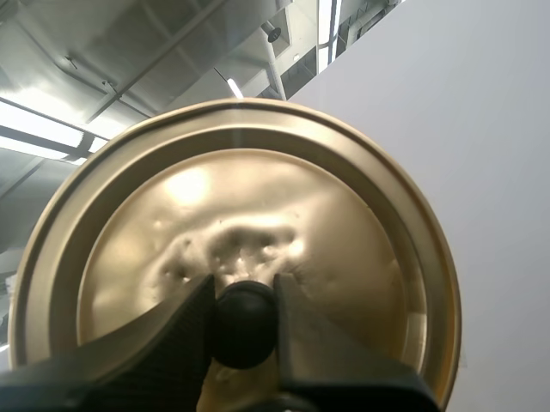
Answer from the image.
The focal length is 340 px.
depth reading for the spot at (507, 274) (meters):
0.336
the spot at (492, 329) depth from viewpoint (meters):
0.336
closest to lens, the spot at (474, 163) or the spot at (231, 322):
spot at (231, 322)
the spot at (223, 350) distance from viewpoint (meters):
0.113
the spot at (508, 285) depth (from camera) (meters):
0.336
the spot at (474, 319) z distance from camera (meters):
0.340
